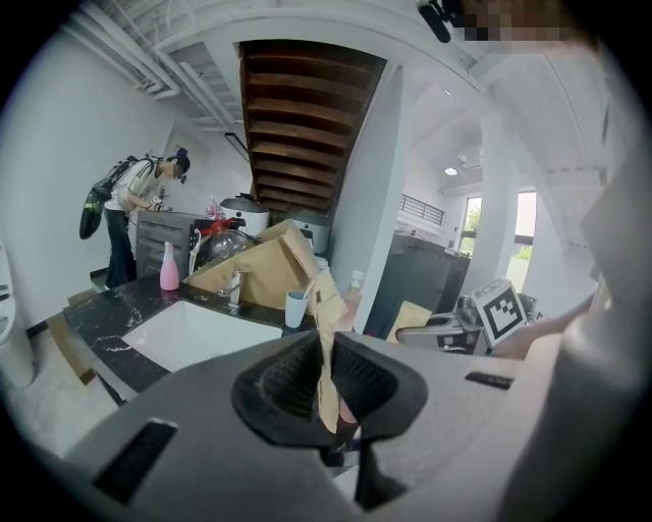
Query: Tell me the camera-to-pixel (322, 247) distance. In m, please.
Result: 1.69 m
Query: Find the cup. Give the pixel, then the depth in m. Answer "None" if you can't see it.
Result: (296, 307), 0.52 m
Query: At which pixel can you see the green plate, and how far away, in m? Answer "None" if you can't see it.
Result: None
